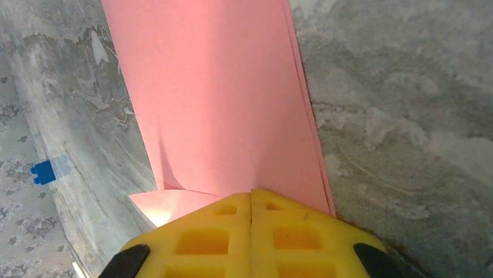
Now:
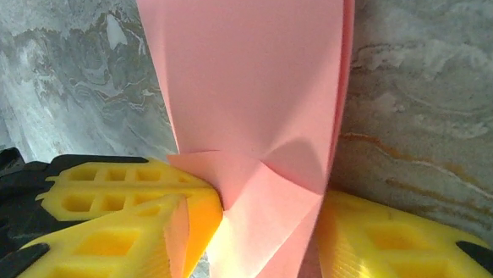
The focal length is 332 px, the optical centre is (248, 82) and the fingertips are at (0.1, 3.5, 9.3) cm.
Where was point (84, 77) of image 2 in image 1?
[79, 86]
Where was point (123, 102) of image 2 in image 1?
[110, 116]
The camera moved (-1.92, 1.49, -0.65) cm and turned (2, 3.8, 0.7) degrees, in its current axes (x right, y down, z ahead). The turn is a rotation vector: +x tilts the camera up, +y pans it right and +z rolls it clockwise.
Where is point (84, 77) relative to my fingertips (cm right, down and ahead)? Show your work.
Same point in image 1: (79, 86)
Lens distortion: small
Without the rotation = (79, 86) rotated by (-2, -3.8, -0.7) degrees = (50, 100)
Parallax in x = 50 - 84 = -34 px
Pixels from centre = 50 - 248 = -198 px
Depth = (focal length · move right - pixels from centre · move ahead) / parallax = (332 · (-1.92) - (-198) · (-0.65)) / (-34) = (-637.44 - 128.7) / (-34) = -766.14 / (-34) = 22.5 cm
Right of the camera = (x - centre x) · depth / focal length = (84 - 248) · 22.5 / 332 = -11.1 cm
Down from the camera = (y - centre y) · depth / focal length = (77 - 82) · 22.5 / 332 = -0.3 cm
From the fingertips = (right, down, depth) - fingertips = (-11.1, -0.3, 22.5) - (0.1, 3.5, 9.3) = (-11.2, -3.8, 13.2) cm
Between the fingers? no
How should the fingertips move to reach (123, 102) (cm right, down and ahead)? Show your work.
Same point in image 1: (110, 116)
Lens distortion: small
Without the rotation = (110, 116) rotated by (-2, -3.8, -0.7) degrees = (83, 131)
Parallax in x = 83 - 123 = -40 px
Pixels from centre = 83 - 248 = -165 px
Depth = (focal length · move right - pixels from centre · move ahead) / parallax = (332 · (-1.92) - (-165) · (-0.65)) / (-40) = (-637.44 - 107.25) / (-40) = -744.69 / (-40) = 18.6 cm
Right of the camera = (x - centre x) · depth / focal length = (123 - 248) · 18.6 / 332 = -7.0 cm
Down from the camera = (y - centre y) · depth / focal length = (102 - 82) · 18.6 / 332 = 1.1 cm
From the fingertips = (right, down, depth) - fingertips = (-7.0, 1.1, 18.6) - (0.1, 3.5, 9.3) = (-7.1, -2.4, 9.3) cm
Between the fingers? no
